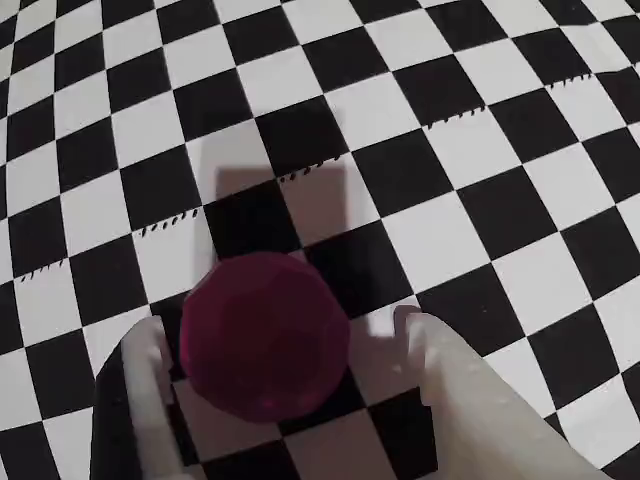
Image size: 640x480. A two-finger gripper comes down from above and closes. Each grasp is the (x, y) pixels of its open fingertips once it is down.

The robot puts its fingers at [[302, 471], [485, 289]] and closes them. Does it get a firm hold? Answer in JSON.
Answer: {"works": false, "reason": "slips"}

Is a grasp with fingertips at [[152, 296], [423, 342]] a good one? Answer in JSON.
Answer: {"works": true}

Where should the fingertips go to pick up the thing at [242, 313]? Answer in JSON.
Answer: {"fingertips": [[180, 431], [370, 267]]}

